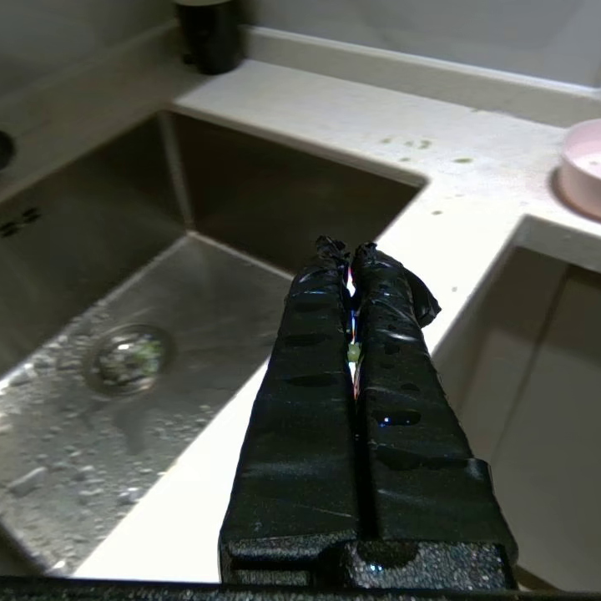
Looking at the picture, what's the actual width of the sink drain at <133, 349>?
approx. 10.6 cm
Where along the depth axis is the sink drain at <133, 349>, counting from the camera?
approx. 71.3 cm
